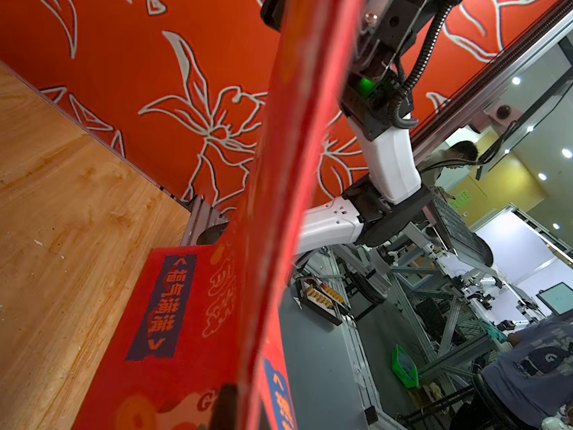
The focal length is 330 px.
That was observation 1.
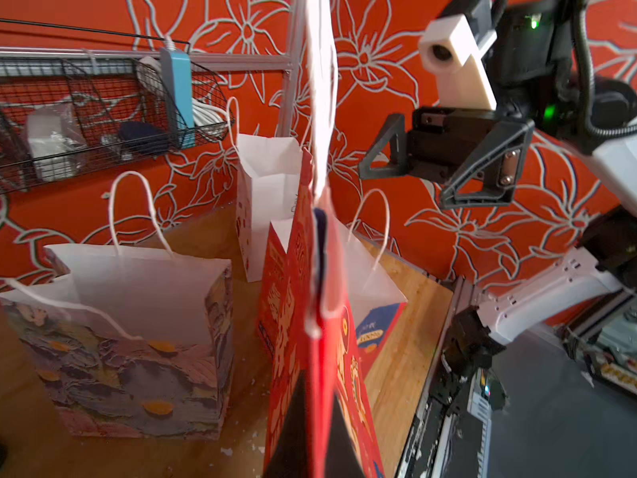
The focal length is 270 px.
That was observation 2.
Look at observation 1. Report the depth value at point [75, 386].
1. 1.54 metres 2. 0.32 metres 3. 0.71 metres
2
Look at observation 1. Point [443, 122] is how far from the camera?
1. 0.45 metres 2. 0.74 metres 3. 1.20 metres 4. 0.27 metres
2
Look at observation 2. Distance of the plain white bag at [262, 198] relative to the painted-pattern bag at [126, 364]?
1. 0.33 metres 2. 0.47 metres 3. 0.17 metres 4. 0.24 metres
1
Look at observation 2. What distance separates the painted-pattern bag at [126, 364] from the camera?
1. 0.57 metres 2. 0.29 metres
2
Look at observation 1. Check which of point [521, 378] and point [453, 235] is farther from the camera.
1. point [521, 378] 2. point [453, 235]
1
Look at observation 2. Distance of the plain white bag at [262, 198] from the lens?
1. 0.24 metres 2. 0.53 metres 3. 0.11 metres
2
